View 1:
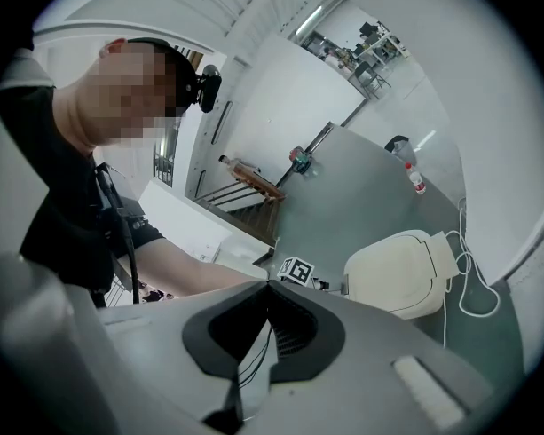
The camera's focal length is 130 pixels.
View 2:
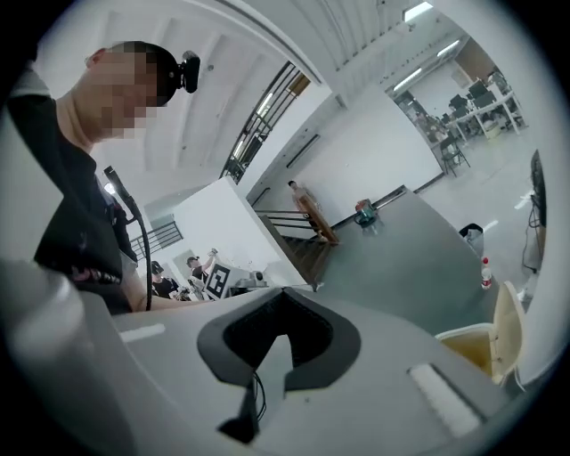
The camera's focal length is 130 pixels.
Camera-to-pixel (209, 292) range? Maybe 20 cm.
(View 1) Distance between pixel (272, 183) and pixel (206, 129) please My estimate is 250 cm.
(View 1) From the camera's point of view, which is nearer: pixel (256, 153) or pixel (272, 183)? Closer: pixel (256, 153)
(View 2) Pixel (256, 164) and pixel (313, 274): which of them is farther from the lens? That's pixel (256, 164).
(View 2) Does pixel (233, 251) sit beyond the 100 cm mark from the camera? Yep
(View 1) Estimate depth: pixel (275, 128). Maybe 317 cm.
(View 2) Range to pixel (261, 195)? Maybe 482 cm.
